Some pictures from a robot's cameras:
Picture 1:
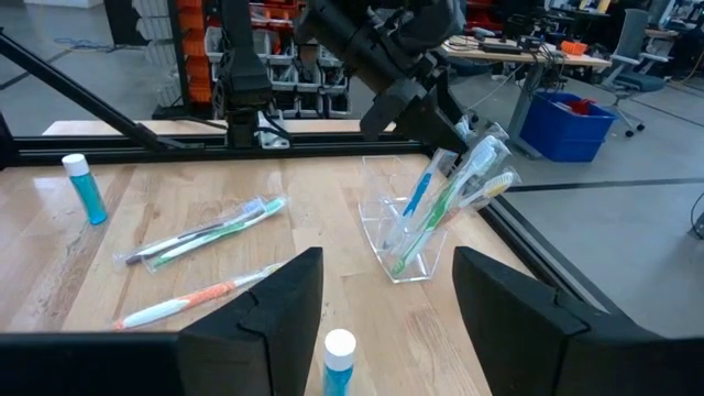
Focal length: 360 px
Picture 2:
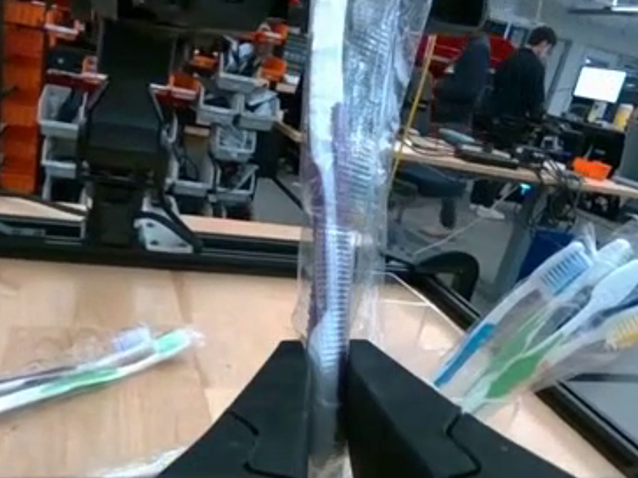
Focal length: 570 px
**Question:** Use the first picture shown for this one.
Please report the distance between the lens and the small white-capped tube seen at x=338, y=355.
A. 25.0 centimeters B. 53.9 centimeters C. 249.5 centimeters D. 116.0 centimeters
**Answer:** A. 25.0 centimeters

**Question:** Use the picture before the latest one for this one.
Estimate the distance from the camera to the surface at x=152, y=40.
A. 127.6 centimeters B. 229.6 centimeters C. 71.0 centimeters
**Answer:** B. 229.6 centimeters

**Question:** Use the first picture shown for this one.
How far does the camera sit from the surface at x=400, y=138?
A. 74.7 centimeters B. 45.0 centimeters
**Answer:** A. 74.7 centimeters

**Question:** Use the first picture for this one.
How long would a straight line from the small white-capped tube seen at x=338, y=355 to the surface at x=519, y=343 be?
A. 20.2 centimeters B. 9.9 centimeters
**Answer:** A. 20.2 centimeters

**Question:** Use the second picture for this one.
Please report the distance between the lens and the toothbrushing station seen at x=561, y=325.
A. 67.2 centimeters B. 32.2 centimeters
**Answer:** B. 32.2 centimeters

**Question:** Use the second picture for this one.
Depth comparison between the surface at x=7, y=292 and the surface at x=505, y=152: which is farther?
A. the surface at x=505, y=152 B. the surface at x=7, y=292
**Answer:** A. the surface at x=505, y=152

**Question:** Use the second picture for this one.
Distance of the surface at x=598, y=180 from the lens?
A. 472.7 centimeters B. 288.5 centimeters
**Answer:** B. 288.5 centimeters

